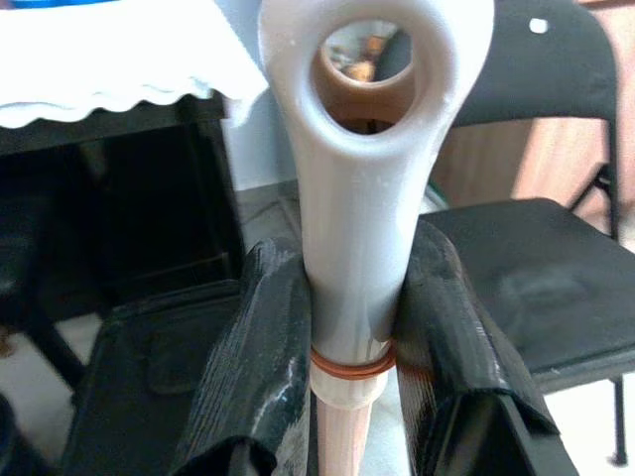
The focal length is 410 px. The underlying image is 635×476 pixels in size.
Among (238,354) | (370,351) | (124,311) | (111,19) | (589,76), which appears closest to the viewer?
(238,354)

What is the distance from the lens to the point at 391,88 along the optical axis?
63 mm

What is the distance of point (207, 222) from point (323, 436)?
0.820 m

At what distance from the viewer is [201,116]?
566mm

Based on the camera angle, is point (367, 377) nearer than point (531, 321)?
Yes

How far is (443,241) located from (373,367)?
0.110 ft

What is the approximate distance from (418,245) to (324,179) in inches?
1.32

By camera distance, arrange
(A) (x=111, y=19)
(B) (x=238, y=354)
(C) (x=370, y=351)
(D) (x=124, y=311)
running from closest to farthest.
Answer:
(B) (x=238, y=354), (C) (x=370, y=351), (A) (x=111, y=19), (D) (x=124, y=311)

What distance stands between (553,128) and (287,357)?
108.9 cm

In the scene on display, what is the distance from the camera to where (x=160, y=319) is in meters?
0.799

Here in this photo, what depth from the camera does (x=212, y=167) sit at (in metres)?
0.773

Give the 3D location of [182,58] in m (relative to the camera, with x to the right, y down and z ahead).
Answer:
(-0.180, -0.226, 0.517)

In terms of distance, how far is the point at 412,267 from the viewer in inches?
3.21

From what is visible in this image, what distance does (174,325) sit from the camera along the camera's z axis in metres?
0.786

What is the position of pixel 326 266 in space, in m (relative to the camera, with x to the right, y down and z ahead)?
(0.001, 0.006, 0.075)

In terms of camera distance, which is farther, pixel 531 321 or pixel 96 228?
pixel 96 228

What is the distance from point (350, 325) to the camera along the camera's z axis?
0.274 ft

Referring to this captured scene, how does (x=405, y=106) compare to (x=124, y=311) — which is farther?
(x=124, y=311)

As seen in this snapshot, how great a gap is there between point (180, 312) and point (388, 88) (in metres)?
0.819

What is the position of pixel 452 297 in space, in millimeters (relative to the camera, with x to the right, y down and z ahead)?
(23, 11, 70)

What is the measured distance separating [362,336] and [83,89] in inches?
21.57

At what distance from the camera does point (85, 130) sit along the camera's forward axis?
0.527 m

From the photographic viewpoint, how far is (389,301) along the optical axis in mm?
81
